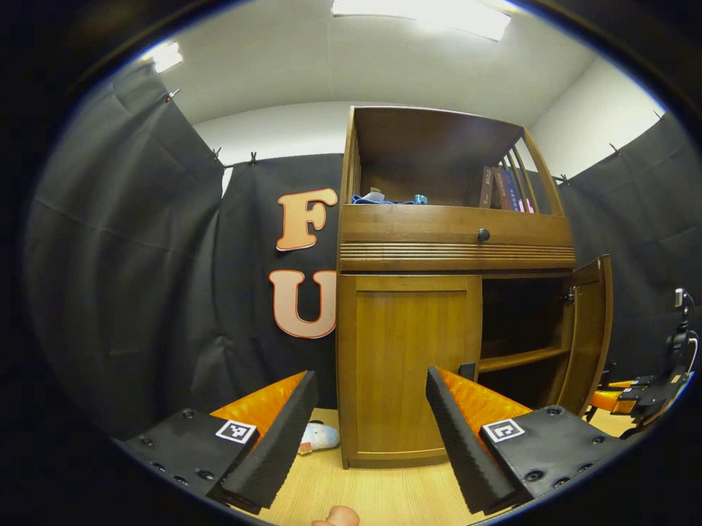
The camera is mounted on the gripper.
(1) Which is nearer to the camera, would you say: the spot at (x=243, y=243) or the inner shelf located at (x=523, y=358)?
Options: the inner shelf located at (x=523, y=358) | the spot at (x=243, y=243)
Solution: the inner shelf located at (x=523, y=358)
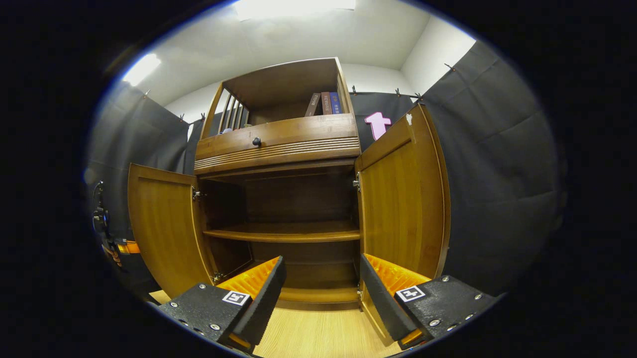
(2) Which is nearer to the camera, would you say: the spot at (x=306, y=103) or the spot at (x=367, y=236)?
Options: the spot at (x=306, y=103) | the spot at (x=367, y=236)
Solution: the spot at (x=367, y=236)
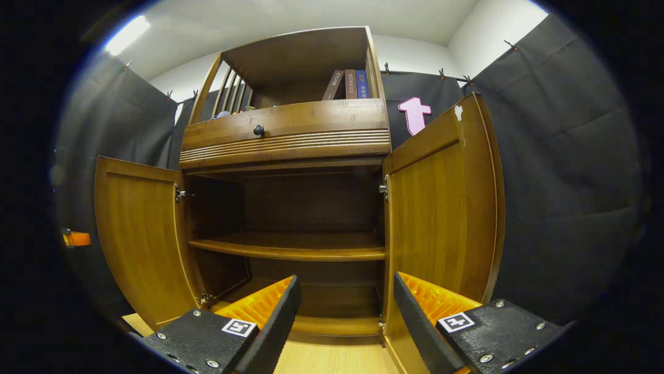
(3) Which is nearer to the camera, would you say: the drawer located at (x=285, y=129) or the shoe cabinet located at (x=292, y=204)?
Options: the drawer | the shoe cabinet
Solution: the drawer
